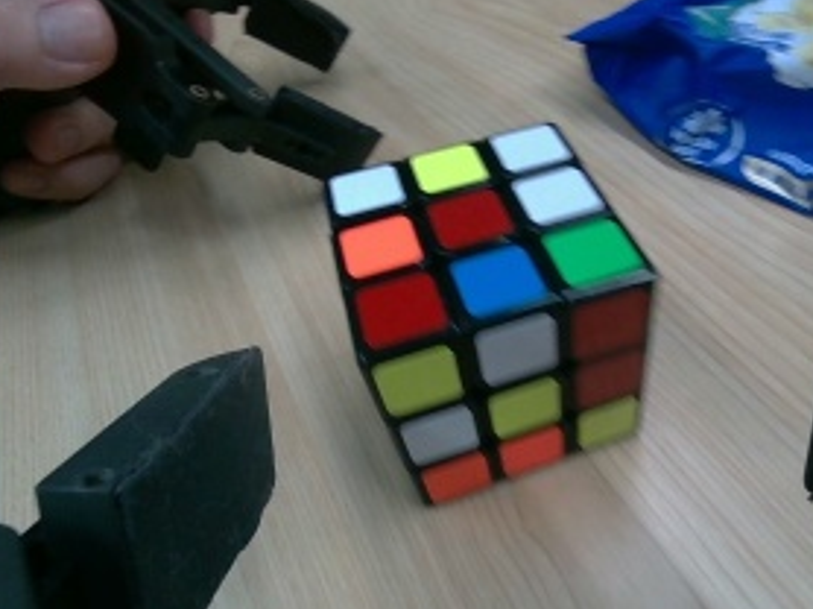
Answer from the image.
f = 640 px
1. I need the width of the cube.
6 cm.
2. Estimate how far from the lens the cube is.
12 cm.
